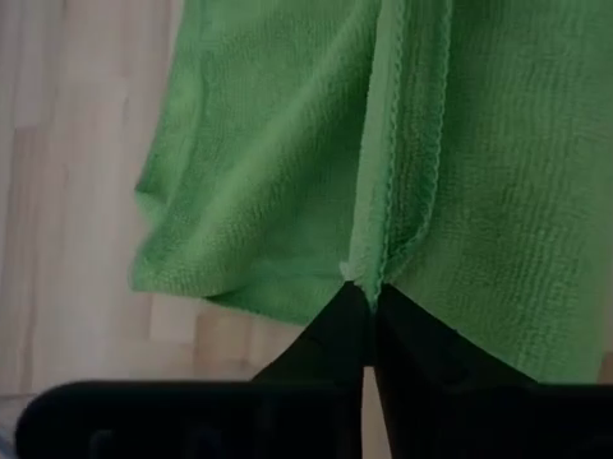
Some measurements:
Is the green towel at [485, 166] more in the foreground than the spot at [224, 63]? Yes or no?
Yes
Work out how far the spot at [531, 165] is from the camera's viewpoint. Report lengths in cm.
12.6
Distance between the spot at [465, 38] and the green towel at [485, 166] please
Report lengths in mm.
41
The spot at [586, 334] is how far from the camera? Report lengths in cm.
12.5
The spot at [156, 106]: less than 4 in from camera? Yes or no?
No
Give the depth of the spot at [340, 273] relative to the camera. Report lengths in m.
0.155
